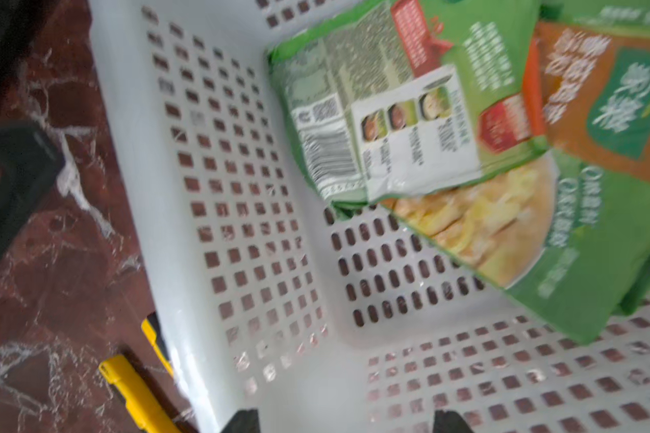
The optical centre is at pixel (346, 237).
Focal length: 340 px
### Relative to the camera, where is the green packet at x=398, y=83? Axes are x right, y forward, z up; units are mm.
(31, 197, 80)

